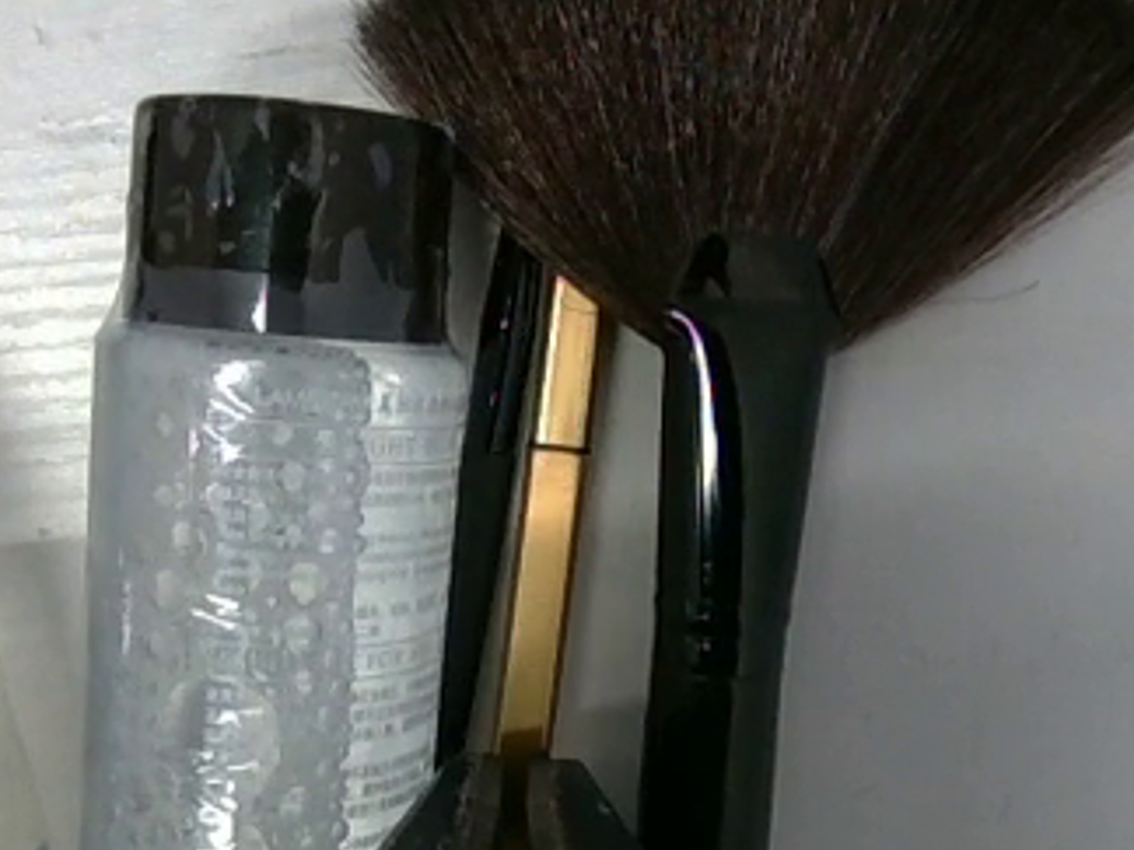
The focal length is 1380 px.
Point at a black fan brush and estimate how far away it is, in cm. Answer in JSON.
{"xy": [768, 71], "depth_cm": 12.9}
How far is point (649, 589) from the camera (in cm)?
14.9
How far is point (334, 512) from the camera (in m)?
0.119
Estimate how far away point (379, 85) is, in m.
0.137
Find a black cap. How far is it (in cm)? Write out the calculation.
Pixel: (285, 215)
Edge pixels: (129, 205), (447, 230)
Apparent span = √((447 - 129)² + (230 - 205)²) = 319 px
Actual span ≈ 2.8 cm
Distance from the camera = focal length · actual span / apparent span = 1380 · 2.8 / 319 = 12.1 cm
